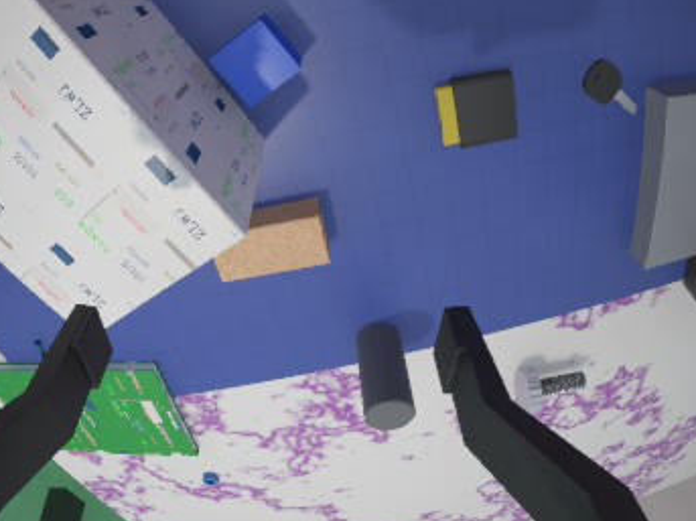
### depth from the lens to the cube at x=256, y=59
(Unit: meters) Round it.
roughly 0.18 m

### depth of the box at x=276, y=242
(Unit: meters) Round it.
roughly 0.24 m

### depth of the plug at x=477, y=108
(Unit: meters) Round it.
roughly 0.22 m

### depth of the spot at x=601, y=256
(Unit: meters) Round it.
roughly 0.29 m

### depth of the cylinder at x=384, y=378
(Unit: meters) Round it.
roughly 0.27 m

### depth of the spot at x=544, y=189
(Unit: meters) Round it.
roughly 0.26 m

